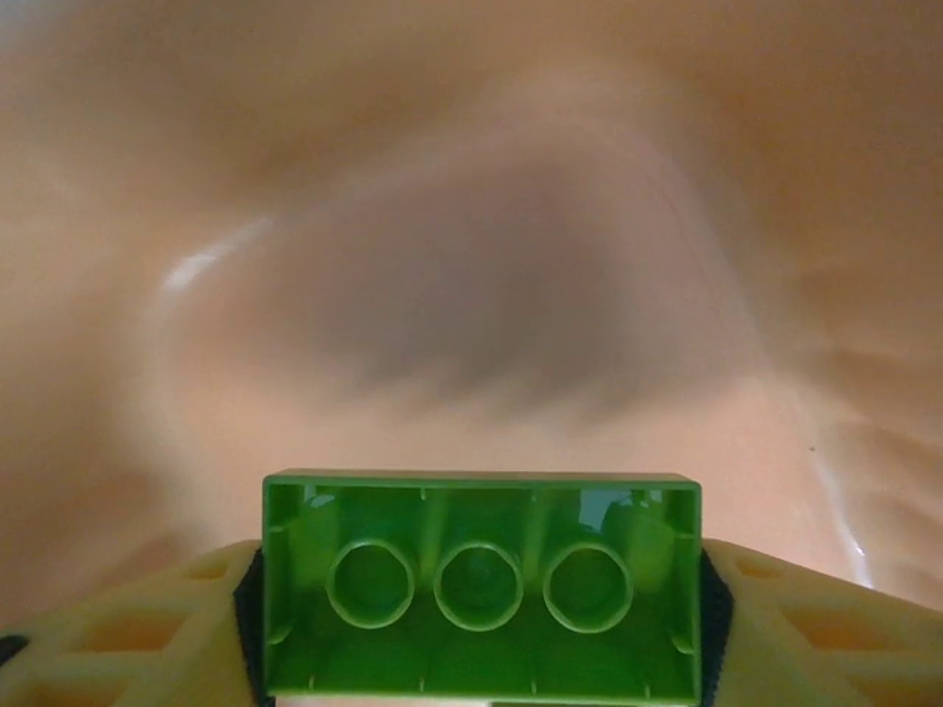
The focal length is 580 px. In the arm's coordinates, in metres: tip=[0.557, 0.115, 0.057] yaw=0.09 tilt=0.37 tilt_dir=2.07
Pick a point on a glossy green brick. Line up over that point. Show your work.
Glossy green brick: pixel (479, 582)
Spot straight below the gripper: (482, 573)
Error right in the image ≈ 0.001 m
Error up in the image ≈ 0.004 m
Image right, in the arm's axes = (cos(yaw), sin(yaw)) = (cos(0.09), sin(0.09)) = (0.996, 0.090)
Image up, in the arm's axes = (-sin(yaw), cos(yaw)) = (-0.090, 0.996)
Move = error right * image right + error up * image up = 0.001 * (0.996, 0.090) + 0.004 * (-0.090, 0.996) = (0.001, 0.004) m
New position = tip + move = (0.557, 0.115) + (0.001, 0.004) = (0.558, 0.119) m
Distance to move = sqrt(0.001^2 + 0.004^2) = 0.004 m
Already lined up (within 0.02 m)? 0.004 < 0.02, so yes
